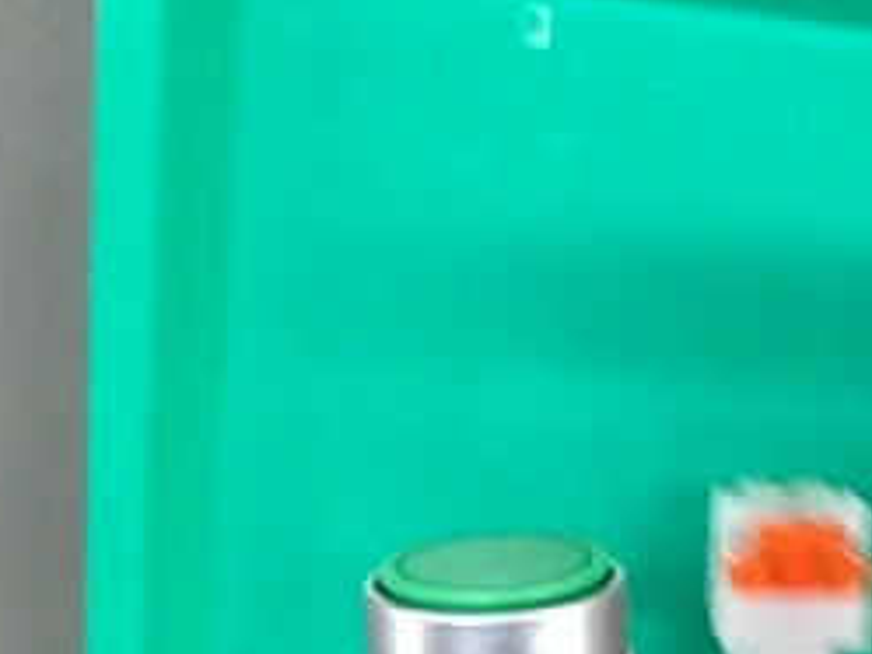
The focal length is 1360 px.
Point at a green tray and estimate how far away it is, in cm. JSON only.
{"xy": [541, 201], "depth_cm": 33.1}
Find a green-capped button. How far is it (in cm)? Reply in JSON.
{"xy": [478, 571], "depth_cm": 14.8}
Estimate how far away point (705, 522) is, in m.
0.358
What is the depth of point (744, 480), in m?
0.354
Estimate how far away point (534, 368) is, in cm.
34.4
